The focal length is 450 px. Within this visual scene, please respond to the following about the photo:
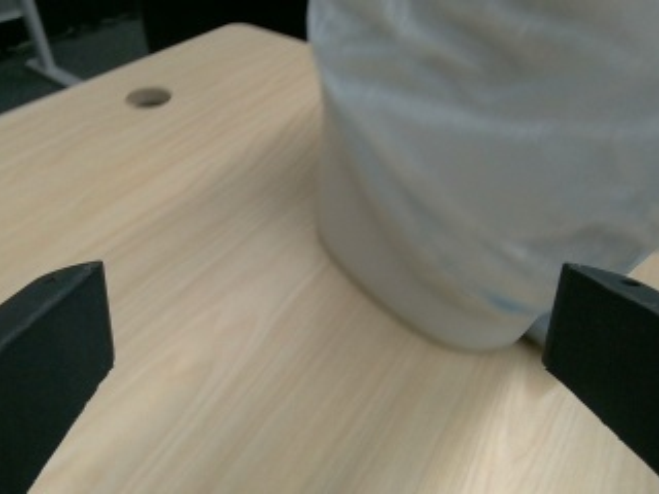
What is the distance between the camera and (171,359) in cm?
26.4

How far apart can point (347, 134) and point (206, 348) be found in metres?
0.154

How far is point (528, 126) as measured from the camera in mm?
174

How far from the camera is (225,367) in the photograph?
0.266 meters

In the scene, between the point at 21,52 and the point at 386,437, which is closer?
the point at 386,437

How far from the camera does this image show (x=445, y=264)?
23.2cm

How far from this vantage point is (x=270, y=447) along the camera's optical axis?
0.775 ft

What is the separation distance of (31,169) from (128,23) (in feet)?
8.196

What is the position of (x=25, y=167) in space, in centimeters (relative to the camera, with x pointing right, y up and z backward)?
(-27.1, 7.1, -37.4)

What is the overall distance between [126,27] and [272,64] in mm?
2300

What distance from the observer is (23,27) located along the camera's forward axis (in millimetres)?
2093

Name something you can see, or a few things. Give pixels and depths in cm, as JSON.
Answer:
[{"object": "bagged wall", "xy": [511, 155], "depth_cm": 18.1}]

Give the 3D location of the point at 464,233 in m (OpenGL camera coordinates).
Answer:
(0.061, 0.006, -0.211)

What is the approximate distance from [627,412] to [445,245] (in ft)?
0.480

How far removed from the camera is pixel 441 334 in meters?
0.288

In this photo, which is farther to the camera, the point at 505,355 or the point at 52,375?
the point at 505,355

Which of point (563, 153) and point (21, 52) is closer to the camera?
point (563, 153)

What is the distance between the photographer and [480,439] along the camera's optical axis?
0.256 metres
